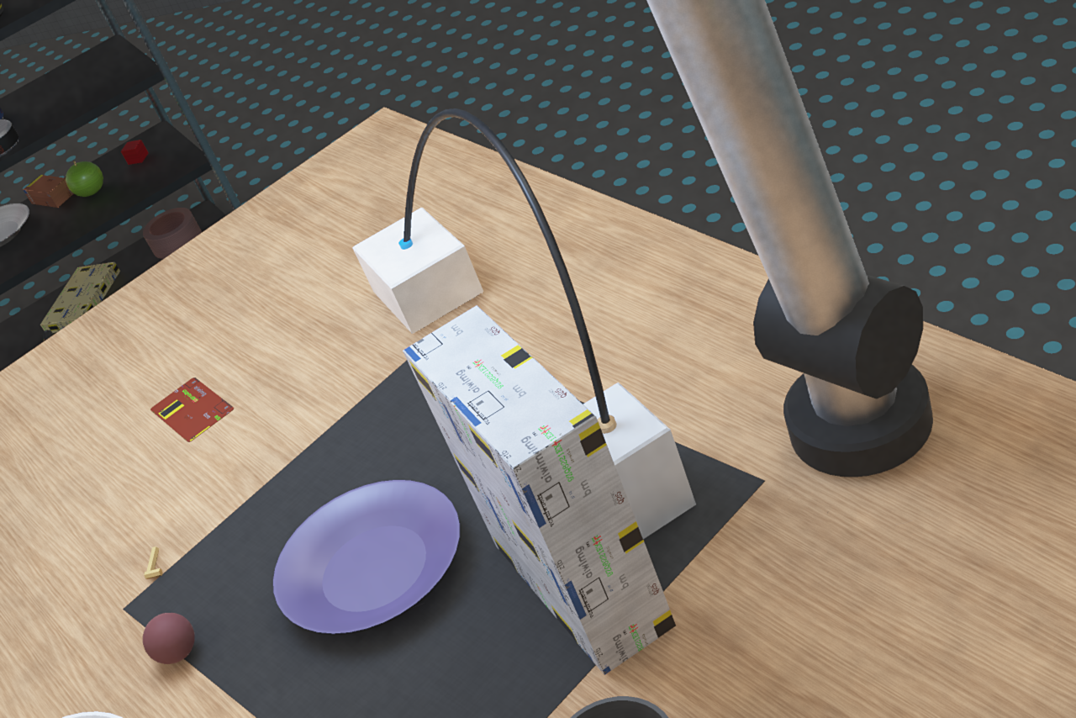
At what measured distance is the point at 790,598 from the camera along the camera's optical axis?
3.321ft

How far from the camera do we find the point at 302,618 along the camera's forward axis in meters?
1.114

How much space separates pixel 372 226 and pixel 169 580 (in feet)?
1.592

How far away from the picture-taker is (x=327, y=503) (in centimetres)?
120.2

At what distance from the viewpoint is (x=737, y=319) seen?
4.117 ft

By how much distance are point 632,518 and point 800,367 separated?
186 mm

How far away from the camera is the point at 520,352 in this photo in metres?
0.965

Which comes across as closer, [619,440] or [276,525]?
[619,440]

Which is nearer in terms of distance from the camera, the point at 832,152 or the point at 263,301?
the point at 263,301

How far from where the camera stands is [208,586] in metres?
1.202

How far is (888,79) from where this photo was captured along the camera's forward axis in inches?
102.48

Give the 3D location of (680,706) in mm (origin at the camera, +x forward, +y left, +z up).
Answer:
(972, -95, -233)

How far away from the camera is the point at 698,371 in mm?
1220

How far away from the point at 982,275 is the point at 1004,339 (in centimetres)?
14.8

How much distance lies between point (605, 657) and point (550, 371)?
13.47 inches

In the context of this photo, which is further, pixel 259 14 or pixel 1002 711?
pixel 259 14

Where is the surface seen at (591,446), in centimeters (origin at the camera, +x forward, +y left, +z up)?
(90.5, -3.3, -5.4)

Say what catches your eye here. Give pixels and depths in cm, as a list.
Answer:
- box (543, 485): 90.0 cm
- hex key (152, 565): 123.6 cm
